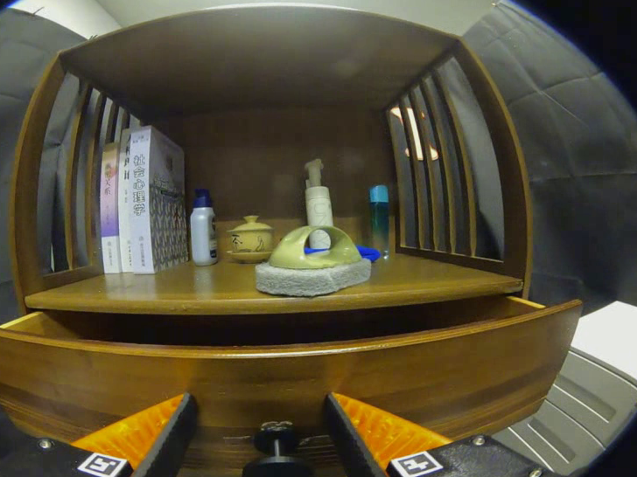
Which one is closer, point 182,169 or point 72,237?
point 72,237

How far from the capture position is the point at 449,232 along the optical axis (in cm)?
41.8

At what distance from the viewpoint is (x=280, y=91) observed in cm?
49.9

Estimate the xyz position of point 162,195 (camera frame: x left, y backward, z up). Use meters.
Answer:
(0.240, -0.400, 0.086)

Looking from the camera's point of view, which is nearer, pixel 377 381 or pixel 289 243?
pixel 377 381

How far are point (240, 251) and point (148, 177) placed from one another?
0.646 feet

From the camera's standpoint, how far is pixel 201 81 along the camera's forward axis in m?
0.41

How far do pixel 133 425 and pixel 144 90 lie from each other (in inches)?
22.21

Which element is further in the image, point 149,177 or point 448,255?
point 448,255

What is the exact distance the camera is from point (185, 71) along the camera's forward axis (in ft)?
1.19

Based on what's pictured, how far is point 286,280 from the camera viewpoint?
0.749 ft

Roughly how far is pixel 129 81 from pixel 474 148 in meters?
0.54

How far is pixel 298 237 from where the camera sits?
0.822ft

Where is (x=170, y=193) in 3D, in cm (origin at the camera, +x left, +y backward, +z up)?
(24.6, -43.8, 9.6)

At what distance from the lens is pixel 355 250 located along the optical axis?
30.6 centimetres

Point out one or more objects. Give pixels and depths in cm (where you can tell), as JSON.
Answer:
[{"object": "small yellowish lidded jar", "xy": [251, 238], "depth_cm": 44.4}, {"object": "white pump bottle", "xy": [318, 200], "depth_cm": 50.7}, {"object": "blue cap", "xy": [203, 198], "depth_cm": 43.9}, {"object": "green arched handle", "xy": [312, 264], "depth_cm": 23.8}, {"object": "brown cabinet", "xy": [262, 65], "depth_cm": 39.0}, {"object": "countertop", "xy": [218, 287]}]

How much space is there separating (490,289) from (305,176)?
441mm

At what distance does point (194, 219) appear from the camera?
423 mm
